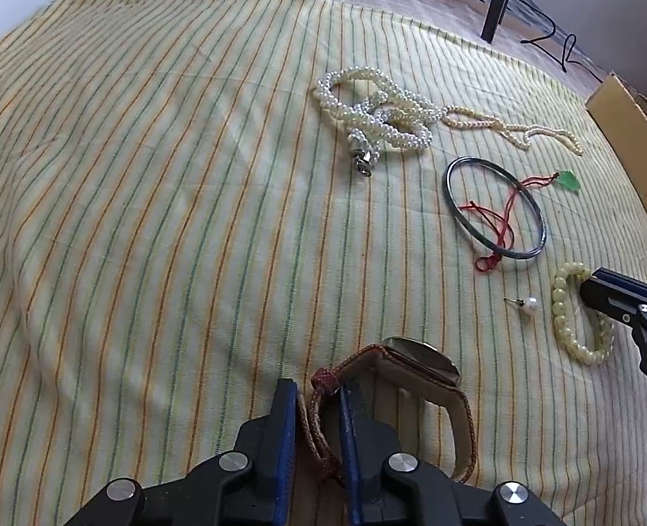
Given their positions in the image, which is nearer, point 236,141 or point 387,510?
point 387,510

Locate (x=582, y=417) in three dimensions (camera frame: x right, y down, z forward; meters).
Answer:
(0.133, 0.074, 0.138)

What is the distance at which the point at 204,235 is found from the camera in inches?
5.32

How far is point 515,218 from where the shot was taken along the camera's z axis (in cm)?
18.7

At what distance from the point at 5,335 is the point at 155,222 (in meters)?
0.077

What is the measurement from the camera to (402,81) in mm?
226

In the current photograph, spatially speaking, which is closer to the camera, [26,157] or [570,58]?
[26,157]

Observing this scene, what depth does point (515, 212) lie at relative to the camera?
0.189m

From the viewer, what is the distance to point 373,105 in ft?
0.643

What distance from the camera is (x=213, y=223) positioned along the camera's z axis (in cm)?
13.8

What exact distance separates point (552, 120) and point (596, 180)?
2.82 inches

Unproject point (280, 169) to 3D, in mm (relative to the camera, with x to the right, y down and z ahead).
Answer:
(-19, -42, 160)

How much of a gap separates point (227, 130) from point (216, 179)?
3.2cm

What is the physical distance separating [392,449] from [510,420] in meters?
0.084

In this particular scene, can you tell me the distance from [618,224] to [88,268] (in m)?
0.349

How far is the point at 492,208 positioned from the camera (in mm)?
185

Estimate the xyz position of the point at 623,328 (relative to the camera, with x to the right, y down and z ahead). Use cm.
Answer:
(19.5, 3.6, 17.4)

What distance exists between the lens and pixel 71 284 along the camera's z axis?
112 mm

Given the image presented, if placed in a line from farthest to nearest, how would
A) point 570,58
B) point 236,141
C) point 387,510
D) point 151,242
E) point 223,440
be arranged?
point 570,58 > point 236,141 > point 151,242 > point 223,440 > point 387,510

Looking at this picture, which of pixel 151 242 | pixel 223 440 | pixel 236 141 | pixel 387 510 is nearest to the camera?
pixel 387 510

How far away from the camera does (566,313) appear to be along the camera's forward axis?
0.546 ft

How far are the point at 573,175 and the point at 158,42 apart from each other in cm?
31.0

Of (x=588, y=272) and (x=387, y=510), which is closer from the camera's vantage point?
(x=387, y=510)
